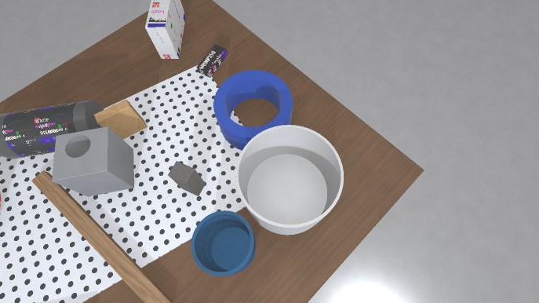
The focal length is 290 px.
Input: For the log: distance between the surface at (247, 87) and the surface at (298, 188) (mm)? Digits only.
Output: 162
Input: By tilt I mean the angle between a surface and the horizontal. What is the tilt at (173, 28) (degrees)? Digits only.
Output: 90
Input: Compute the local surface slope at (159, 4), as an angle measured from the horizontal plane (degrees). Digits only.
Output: 0
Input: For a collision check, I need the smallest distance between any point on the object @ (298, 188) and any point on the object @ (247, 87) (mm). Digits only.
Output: 9
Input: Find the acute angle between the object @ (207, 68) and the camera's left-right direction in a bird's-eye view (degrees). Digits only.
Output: 62
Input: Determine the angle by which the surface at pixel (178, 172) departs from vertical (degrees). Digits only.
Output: 90
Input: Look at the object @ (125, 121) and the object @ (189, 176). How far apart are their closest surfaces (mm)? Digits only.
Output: 105
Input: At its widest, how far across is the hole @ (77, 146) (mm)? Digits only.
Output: 29
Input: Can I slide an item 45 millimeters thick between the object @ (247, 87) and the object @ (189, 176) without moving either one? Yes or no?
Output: Yes
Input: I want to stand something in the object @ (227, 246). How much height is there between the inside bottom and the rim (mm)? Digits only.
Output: 71
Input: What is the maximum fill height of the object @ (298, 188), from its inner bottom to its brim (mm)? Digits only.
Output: 73
